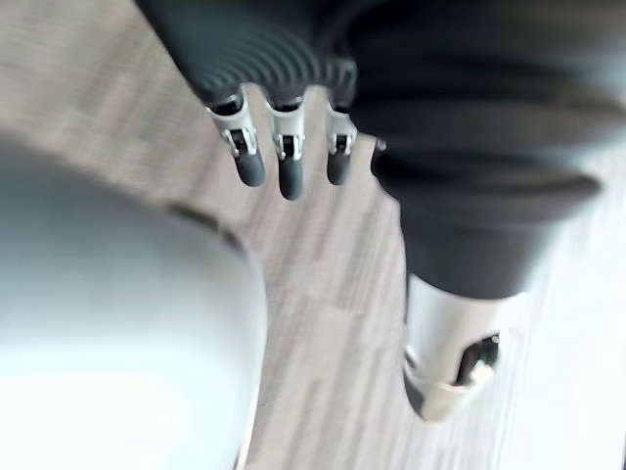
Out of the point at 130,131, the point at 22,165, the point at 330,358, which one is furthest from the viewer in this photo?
the point at 330,358

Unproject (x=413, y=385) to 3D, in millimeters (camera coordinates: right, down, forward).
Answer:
(26, 42, 86)

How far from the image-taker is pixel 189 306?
134 mm

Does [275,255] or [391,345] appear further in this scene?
[391,345]

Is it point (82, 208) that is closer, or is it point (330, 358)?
point (82, 208)

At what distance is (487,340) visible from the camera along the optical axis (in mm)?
68

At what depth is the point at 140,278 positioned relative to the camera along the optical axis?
11.5 cm

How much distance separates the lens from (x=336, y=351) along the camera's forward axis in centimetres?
75.5

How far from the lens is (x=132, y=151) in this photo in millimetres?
562

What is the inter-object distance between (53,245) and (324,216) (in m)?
0.666

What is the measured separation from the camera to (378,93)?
0.050 m

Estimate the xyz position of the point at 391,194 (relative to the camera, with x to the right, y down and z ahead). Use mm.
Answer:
(16, -11, 67)

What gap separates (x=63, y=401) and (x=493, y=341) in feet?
0.389

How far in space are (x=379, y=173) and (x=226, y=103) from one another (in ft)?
0.288

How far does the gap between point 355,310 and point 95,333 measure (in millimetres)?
724

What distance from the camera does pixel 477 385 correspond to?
0.255 ft

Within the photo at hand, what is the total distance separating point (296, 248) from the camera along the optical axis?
27.90 inches

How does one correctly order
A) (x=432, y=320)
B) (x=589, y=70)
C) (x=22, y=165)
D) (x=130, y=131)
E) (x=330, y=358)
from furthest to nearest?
(x=330, y=358) > (x=130, y=131) > (x=22, y=165) > (x=432, y=320) > (x=589, y=70)

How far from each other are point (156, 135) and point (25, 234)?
0.588m

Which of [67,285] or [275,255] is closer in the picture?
[67,285]

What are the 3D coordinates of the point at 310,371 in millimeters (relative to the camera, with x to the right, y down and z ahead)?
(-30, 315, 717)

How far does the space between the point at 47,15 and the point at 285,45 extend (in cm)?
75.2

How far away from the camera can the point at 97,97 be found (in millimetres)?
540
